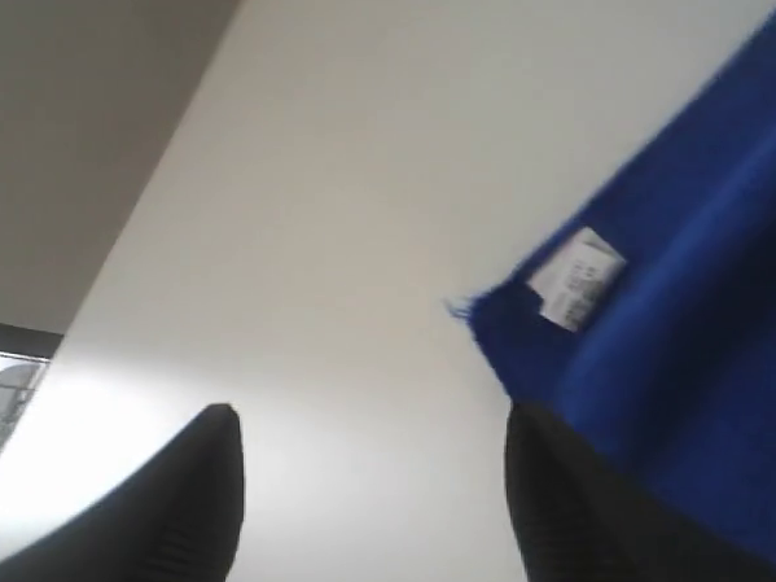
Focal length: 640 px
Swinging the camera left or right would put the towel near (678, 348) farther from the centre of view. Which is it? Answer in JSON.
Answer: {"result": "left"}
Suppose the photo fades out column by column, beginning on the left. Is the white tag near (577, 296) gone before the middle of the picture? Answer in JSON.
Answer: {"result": "no"}
